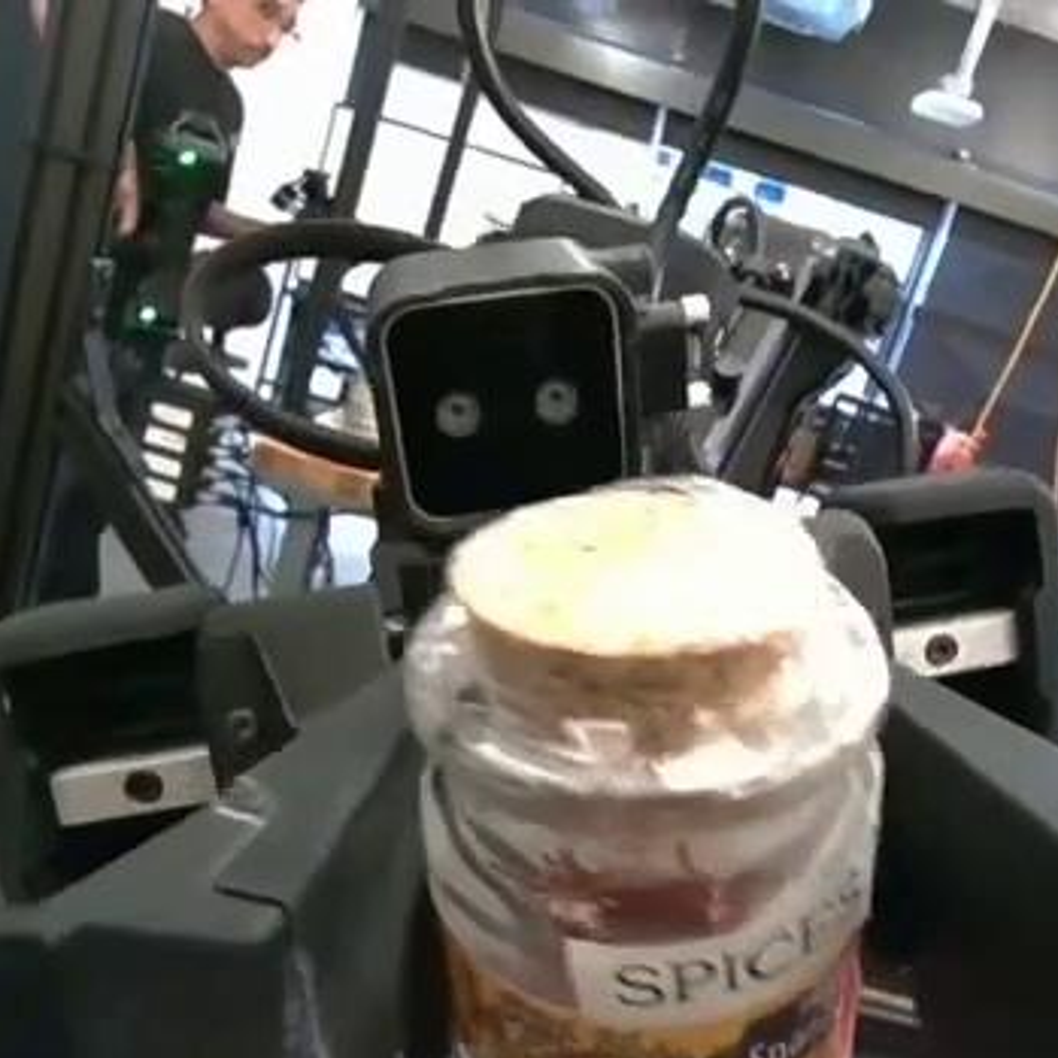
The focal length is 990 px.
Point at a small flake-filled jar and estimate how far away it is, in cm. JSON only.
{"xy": [650, 671], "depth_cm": 6.8}
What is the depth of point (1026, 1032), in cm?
7.2
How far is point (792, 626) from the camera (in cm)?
7.1
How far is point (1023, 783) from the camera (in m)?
0.075
